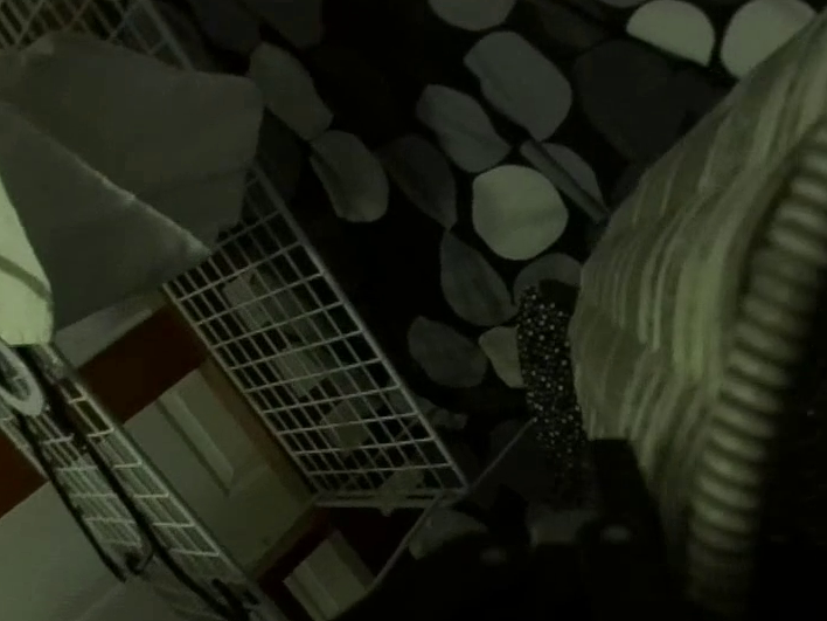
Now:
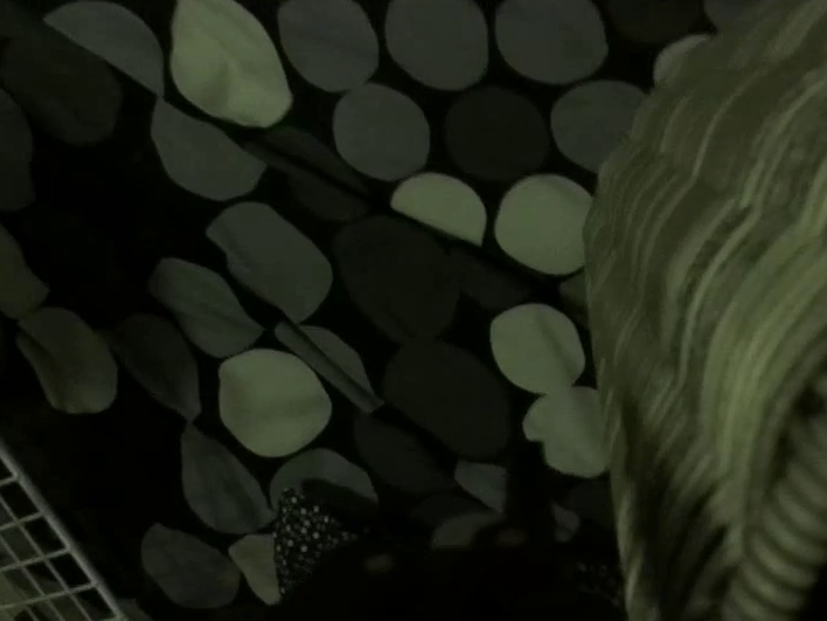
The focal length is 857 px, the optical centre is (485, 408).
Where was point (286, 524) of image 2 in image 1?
[527, 317]
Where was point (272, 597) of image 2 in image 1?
[514, 379]
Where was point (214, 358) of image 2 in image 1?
[469, 173]
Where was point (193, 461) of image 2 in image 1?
[450, 263]
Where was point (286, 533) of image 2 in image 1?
[527, 325]
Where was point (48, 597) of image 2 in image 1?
[345, 368]
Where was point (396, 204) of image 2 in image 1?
[631, 29]
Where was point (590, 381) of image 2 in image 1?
hidden
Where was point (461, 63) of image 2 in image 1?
out of view
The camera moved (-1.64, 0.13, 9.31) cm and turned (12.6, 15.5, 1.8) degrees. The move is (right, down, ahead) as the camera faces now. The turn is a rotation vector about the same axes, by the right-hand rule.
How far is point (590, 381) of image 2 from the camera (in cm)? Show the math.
Same point in image 1: hidden, so can't triangulate
Depth by eye ≈ 48.1 cm
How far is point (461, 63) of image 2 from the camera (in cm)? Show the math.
Same point in image 1: out of view, so can't triangulate
Depth by eye ≈ 42.1 cm
